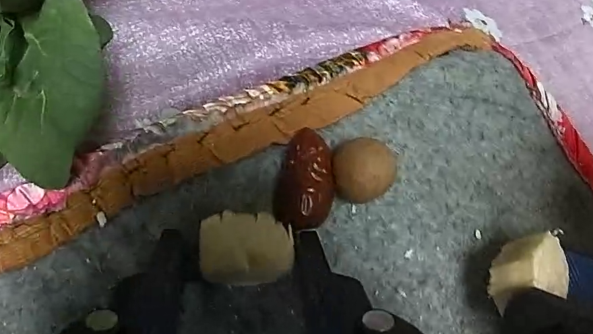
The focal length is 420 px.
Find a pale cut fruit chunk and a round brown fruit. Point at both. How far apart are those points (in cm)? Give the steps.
Pale cut fruit chunk: pixel (243, 249), depth ≈ 11.1 cm
Round brown fruit: pixel (364, 169), depth ≈ 12.4 cm
Difference across the image ≈ 4.3 cm
Depth difference = 12.4 − 11.1 = 1.3 cm
Distance = √(difference across the image² + depth difference²) = √(4.3² + 1.3²) = 4.5 cm
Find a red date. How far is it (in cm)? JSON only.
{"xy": [306, 179], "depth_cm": 12.7}
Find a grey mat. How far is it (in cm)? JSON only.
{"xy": [447, 151], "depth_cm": 15.0}
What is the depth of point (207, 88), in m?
0.150
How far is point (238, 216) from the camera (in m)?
0.116
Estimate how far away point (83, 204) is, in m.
0.125
